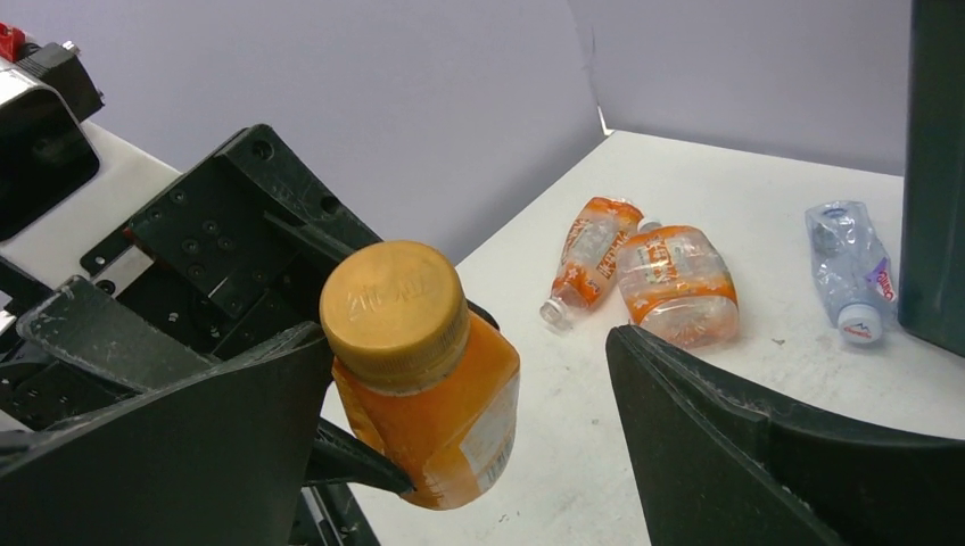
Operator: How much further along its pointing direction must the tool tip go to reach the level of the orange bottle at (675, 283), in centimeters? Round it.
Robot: The orange bottle at (675, 283): 23 cm.
